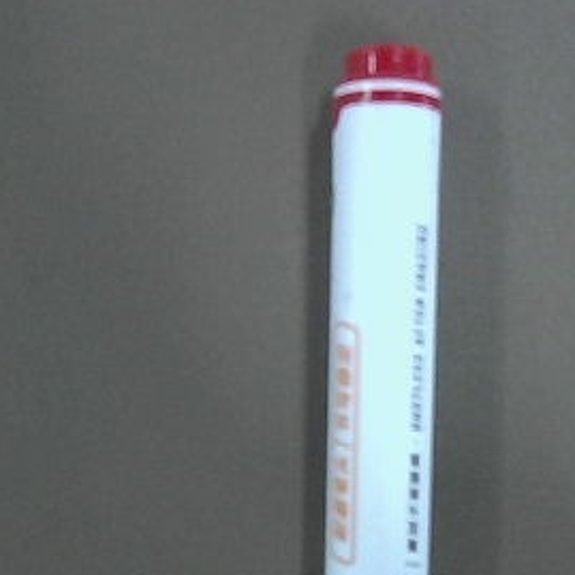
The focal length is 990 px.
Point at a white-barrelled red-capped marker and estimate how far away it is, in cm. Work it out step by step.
Pixel: (385, 137)
Opposite edges: (327, 453), (429, 455)
Size in pixels = √((429 - 327)² + (455 - 453)²) = 102 px
True size ≈ 1.4 cm
Depth = focal length × true size / size in pixels = 990 × 1.4 / 102 = 13.6 cm
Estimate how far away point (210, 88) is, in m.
0.15
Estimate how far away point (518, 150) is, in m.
0.15
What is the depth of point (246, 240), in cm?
15.1
